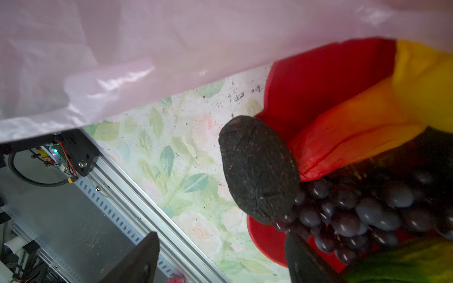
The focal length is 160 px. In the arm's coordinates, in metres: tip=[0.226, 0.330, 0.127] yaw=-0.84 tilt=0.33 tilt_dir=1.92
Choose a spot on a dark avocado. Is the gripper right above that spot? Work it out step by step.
Dark avocado: pixel (257, 169)
Spot straight below the gripper: (235, 203)
Offset right in the image ≈ 0.016 m
Offset up in the image ≈ 0.034 m
Image right, in the arm's axes = (cos(yaw), sin(yaw)) = (cos(-0.84), sin(-0.84)) = (0.667, -0.745)
Image up, in the arm's axes = (-sin(yaw), cos(yaw)) = (0.745, 0.667)
Move = offset right × image right + offset up × image up = 0.016 × (0.667, -0.745) + 0.034 × (0.745, 0.667) = (0.036, 0.011) m
New position = tip + move = (0.226, 0.330) + (0.036, 0.011) = (0.262, 0.341) m
Length of the move = √(0.036² + 0.011²) = 0.038 m
Lined up (within 0.02 m)? 0.038 ≥ 0.02, so no
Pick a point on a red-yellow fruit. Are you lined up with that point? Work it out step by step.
Red-yellow fruit: pixel (367, 117)
Spot straight below the gripper: (235, 203)
Offset right in the image ≈ 0.086 m
Offset up in the image ≈ 0.061 m
Image right, in the arm's axes = (cos(yaw), sin(yaw)) = (cos(-0.84), sin(-0.84)) = (0.667, -0.745)
Image up, in the arm's axes = (-sin(yaw), cos(yaw)) = (0.745, 0.667)
Move = offset right × image right + offset up × image up = 0.086 × (0.667, -0.745) + 0.061 × (0.745, 0.667) = (0.103, -0.023) m
New position = tip + move = (0.226, 0.330) + (0.103, -0.023) = (0.329, 0.307) m
Length of the move = √(0.103² + (-0.023)²) = 0.106 m
Lined up (within 0.02 m)? 0.106 ≥ 0.02, so no
